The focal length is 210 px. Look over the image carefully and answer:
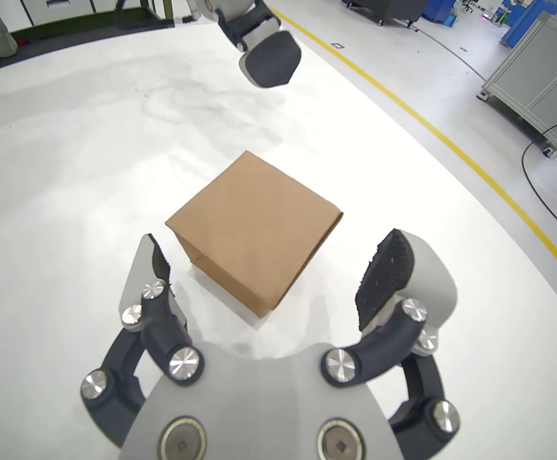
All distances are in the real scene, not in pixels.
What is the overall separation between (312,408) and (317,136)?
11.82 inches

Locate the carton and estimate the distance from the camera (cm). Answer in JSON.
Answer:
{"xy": [256, 235], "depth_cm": 12.7}

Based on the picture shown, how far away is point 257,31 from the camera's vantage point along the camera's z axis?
0.573ft

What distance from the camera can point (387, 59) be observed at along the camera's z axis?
206.1cm

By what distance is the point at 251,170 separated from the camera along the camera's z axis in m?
0.15

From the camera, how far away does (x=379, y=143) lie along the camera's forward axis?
300mm

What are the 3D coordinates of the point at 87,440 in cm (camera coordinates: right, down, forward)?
(-12.6, 15.2, 12.8)

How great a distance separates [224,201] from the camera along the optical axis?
0.14 metres

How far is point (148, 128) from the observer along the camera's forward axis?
268mm

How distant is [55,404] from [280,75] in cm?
32.5

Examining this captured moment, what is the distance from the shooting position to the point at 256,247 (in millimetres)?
124

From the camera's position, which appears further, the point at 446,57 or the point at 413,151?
the point at 446,57

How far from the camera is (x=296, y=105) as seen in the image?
32.1 centimetres

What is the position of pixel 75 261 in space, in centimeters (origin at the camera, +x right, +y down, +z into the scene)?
(-17.6, 3.4, 18.4)

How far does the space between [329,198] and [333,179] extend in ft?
0.10

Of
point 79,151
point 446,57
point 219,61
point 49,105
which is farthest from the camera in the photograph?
point 446,57

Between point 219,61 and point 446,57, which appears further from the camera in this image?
point 446,57

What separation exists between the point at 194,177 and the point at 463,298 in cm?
32.0
